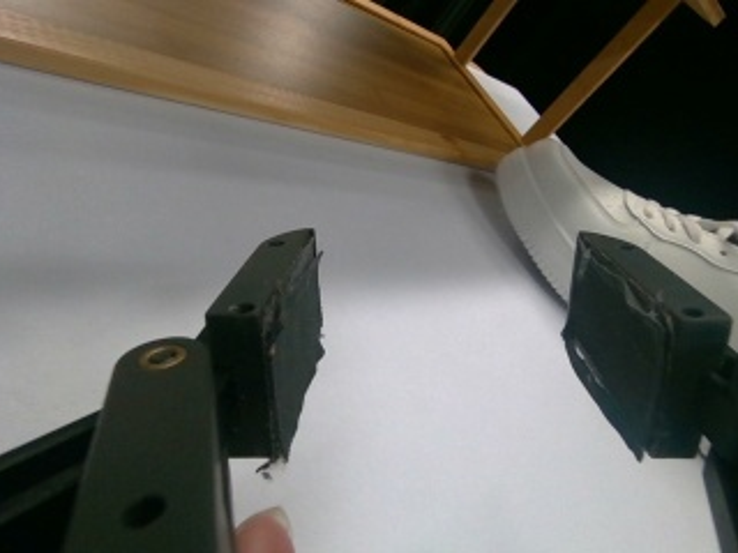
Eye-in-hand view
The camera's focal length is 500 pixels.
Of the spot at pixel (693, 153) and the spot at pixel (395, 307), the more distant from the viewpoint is the spot at pixel (693, 153).
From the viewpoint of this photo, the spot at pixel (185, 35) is 0.27 meters away.
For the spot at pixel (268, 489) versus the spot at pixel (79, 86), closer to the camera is the spot at pixel (268, 489).
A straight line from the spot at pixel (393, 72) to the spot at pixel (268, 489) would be 0.36 meters long.
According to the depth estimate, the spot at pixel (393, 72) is 0.41 meters from the camera.
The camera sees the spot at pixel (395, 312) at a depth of 0.23 meters.
